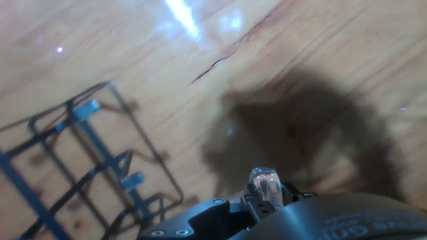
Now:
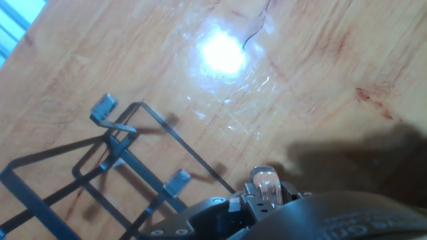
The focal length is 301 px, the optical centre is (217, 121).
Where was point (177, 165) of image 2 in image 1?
[127, 143]
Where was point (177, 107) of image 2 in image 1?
[141, 97]
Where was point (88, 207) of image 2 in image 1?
[36, 155]
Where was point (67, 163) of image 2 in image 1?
[24, 113]
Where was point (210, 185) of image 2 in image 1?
[152, 166]
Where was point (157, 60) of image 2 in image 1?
[133, 50]
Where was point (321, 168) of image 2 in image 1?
[242, 176]
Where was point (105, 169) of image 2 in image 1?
[59, 129]
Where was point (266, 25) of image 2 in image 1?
[236, 54]
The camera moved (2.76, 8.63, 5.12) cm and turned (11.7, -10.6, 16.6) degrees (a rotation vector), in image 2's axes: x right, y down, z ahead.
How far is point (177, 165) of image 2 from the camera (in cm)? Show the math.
Same point in image 1: (127, 143)
Lens distortion: small
Corrected for the turn = (127, 143) rotated by (-11.7, 10.6, -16.6) degrees = (201, 221)
Shift in y = 221 − 165 = 56 px
Pixels from centre = 221 − 121 = 100 px
Depth = (focal length × move down − pixels from centre × move ahead) / shift = (301 × 8.63 − 100 × 5.12) / 56 = (2597.63 − 512) / 56 = 2085.63 / 56 = 37.2 cm
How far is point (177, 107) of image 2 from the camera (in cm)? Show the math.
Same point in image 1: (141, 97)
Lens distortion: small
Corrected for the turn = (141, 97) rotated by (-11.7, 10.6, -16.6) degrees = (202, 172)
Shift in y = 172 − 107 = 65 px
Pixels from centre = 172 − 121 = 51 px
Depth = (focal length × move down − pixels from centre × move ahead) / shift = (301 × 8.63 − 51 × 5.12) / 65 = (2597.63 − 261.12) / 65 = 2336.51 / 65 = 35.9 cm
